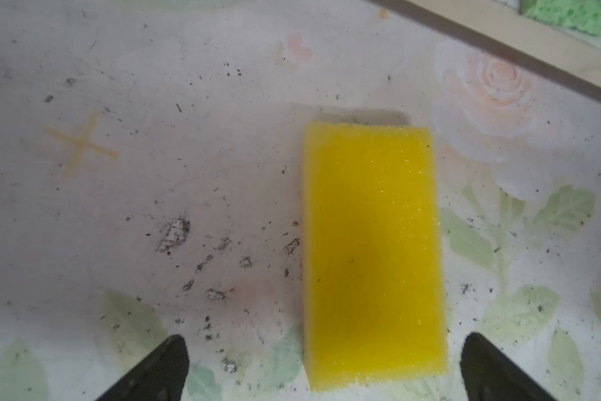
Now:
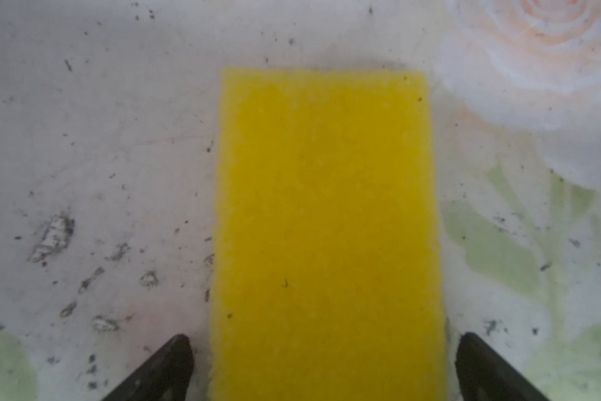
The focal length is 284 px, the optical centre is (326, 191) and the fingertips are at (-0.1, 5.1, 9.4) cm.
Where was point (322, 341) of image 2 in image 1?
[370, 297]
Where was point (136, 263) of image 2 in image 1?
[235, 251]
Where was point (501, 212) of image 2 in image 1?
[471, 215]
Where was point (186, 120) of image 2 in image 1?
[267, 150]
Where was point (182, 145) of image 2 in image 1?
[264, 168]
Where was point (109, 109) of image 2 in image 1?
[211, 141]
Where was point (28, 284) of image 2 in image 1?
[158, 267]
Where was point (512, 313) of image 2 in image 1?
[478, 279]
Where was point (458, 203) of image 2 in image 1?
[445, 209]
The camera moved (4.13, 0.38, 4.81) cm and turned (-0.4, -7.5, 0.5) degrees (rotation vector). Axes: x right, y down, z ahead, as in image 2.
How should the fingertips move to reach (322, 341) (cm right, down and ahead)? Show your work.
Same point in image 1: (370, 297)
Lens distortion: small
Without the rotation = (370, 297) rotated by (0.4, 7.5, -0.5) degrees = (410, 297)
Parallax in x = 410 - 322 = 88 px
Pixels from centre = 410 - 326 = 84 px
Depth = (focal length · move right - pixels from centre · move ahead) / parallax = (284 · 4.13 - 84 · 4.81) / 88 = (1172.92 - 404.04) / 88 = 768.88 / 88 = 8.7 cm
Right of the camera ≈ -0.1 cm
Down from the camera ≈ 4.3 cm
Offset = (right, down, depth) - fingertips = (-0.1, 4.3, 8.7) - (-0.1, 5.1, 9.4) = (0.0, -0.8, -0.7) cm
Between the fingers? maybe
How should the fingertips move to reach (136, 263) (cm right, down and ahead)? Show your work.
Same point in image 1: (235, 251)
Lens distortion: small
Without the rotation = (235, 251) rotated by (0.4, 7.5, -0.5) degrees = (275, 248)
Parallax in x = 275 - 136 = 139 px
Pixels from centre = 275 - 326 = -51 px
Depth = (focal length · move right - pixels from centre · move ahead) / parallax = (284 · 4.13 - (-51) · 4.81) / 139 = (1172.92 - (-245.31)) / 139 = 1418.23 / 139 = 10.2 cm
Right of the camera ≈ -6.8 cm
Down from the camera ≈ 2.4 cm
Offset = (right, down, depth) - fingertips = (-6.8, 2.4, 10.2) - (-0.1, 5.1, 9.4) = (-6.7, -2.7, 0.8) cm
Between the fingers? no
